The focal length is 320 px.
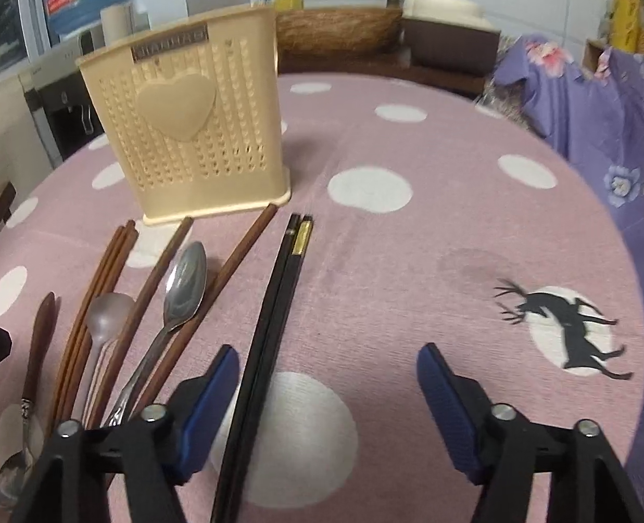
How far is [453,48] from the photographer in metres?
0.537

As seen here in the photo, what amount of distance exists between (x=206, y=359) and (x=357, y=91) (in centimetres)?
46.7

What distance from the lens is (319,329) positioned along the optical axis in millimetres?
171

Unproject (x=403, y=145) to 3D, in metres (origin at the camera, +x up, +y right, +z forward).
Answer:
(0.125, 0.087, 0.321)

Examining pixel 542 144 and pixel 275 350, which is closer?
pixel 275 350

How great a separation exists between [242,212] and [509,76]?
0.666 m

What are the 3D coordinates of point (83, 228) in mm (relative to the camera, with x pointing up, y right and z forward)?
(34, -242, 258)

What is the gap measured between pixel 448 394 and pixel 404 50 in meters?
0.956

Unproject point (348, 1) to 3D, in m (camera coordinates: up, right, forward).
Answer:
(0.920, 0.088, 0.855)

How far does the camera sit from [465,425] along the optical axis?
6.8cm

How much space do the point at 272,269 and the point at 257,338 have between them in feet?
0.172

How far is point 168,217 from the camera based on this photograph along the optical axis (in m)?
0.247

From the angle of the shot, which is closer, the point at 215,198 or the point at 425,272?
the point at 425,272

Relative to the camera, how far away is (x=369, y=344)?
163 millimetres

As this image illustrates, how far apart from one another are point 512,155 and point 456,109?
15.0 centimetres

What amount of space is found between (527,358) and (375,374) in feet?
0.289

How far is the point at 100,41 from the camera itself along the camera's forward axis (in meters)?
0.538

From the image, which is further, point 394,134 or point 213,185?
point 394,134

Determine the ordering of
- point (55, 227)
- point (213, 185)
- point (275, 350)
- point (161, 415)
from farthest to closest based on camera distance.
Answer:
point (55, 227), point (213, 185), point (275, 350), point (161, 415)

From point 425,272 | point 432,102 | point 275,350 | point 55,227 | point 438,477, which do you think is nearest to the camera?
point 438,477

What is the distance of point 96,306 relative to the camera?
181mm

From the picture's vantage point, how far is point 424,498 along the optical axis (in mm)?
105

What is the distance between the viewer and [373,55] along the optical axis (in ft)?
2.312
